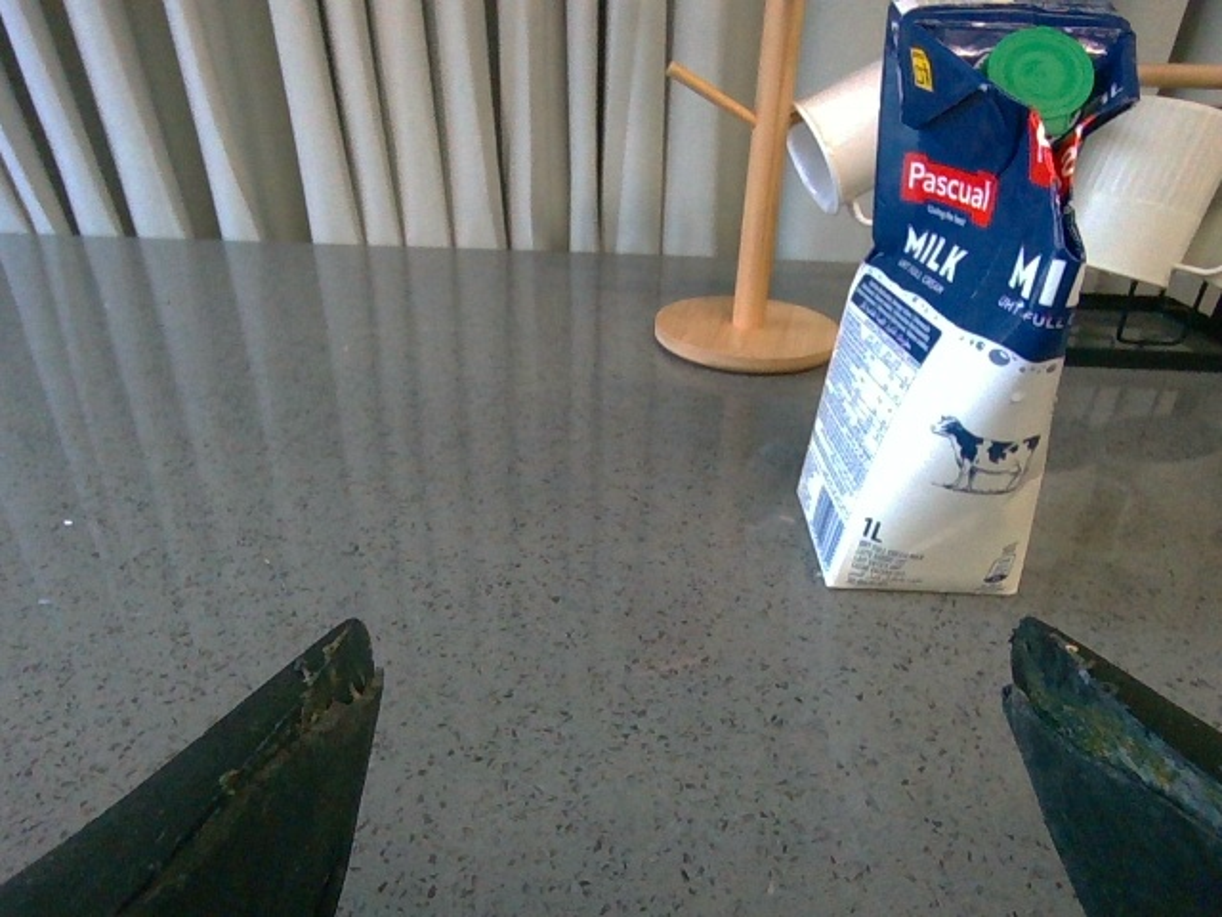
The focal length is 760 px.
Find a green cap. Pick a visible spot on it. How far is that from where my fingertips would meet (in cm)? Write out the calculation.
Where the fingertips would meet: at (677, 630), depth ~ 10.2 cm
Green cap: at (1039, 71), depth ~ 21.4 cm
Forward = object depth - fingertip depth = 21.4 - 10.2 = 11.2 cm
Right of the fingertips ~ 11.3 cm
Down from the fingertips ~ -13.4 cm
Straight-line distance = sqrt(forward**2 + right**2 + down**2) = sqrt(11.2**2 + 11.3**2 + (-13.4)**2) = 20.8 cm
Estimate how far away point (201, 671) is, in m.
0.242
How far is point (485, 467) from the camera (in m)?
0.366
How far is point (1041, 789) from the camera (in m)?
0.092
